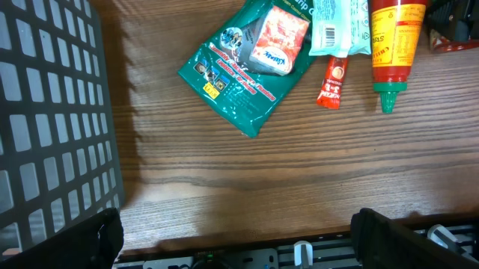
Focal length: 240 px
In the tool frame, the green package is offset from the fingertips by 1.0 centimetres right, 1.1 centimetres up and 26.3 centimetres forward.
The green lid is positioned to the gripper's right.
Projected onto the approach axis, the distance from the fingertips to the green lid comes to 24.7 centimetres.
